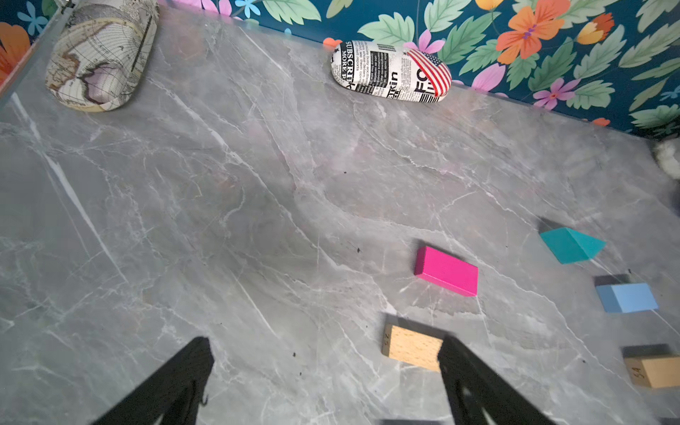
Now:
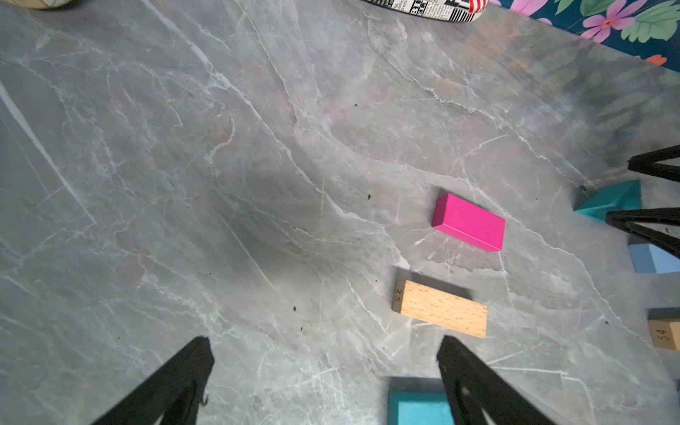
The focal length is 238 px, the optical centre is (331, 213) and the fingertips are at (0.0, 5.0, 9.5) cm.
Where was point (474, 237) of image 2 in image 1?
[451, 284]
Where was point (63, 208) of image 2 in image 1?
[101, 269]
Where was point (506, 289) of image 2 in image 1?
[485, 331]
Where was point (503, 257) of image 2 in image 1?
[480, 301]
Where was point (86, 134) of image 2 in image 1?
[124, 206]
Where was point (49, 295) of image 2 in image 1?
[83, 346]
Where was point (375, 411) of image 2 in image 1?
out of view
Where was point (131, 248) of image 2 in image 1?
[155, 302]
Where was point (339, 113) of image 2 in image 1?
[331, 180]
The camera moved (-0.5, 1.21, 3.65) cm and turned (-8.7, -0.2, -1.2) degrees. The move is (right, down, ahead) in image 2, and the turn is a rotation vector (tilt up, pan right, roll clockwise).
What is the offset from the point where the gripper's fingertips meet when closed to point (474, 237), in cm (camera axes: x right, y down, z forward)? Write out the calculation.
In image 1: (451, 284)
Lens distortion: small
With the camera's turn undone = (451, 284) rotated by (8.7, 0.2, 1.2) degrees = (447, 249)
Shift in x = 447 - 474 = -27 px
Pixels from centre = 447 - 331 = 116 px
Depth = (focal length * move right - pixels from centre * move ahead) / shift = (238 * (-0.5) - 116 * 3.65) / (-27) = (-119 - 423.4) / (-27) = -542.4 / (-27) = 20.1 cm
Right of the camera = (x - centre x) * depth / focal length = (474 - 331) * 20.1 / 238 = 12.1 cm
Down from the camera = (y - centre y) * depth / focal length = (237 - 213) * 20.1 / 238 = 2.0 cm
Offset = (right, down, depth) - fingertips = (12.1, 2.0, 20.1) - (0.0, 5.0, 9.5) = (12.1, -3.0, 10.6) cm
Between the fingers? no
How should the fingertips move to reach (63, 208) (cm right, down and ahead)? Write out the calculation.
In image 1: (101, 269)
Lens distortion: small
With the camera's turn undone = (101, 269) rotated by (8.7, 0.2, 1.2) degrees = (107, 227)
Shift in x = 107 - 63 = 44 px
Pixels from centre = 107 - 331 = -224 px
Depth = (focal length * move right - pixels from centre * move ahead) / shift = (238 * (-0.5) - (-224) * 3.65) / 44 = (-119 - (-817.6)) / 44 = 698.6 / 44 = 15.9 cm
Right of the camera = (x - centre x) * depth / focal length = (63 - 331) * 15.9 / 238 = -17.9 cm
Down from the camera = (y - centre y) * depth / focal length = (208 - 213) * 15.9 / 238 = -0.3 cm
Offset = (right, down, depth) - fingertips = (-17.9, -0.3, 15.9) - (0.0, 5.0, 9.5) = (-17.9, -5.3, 6.4) cm
Between the fingers? no
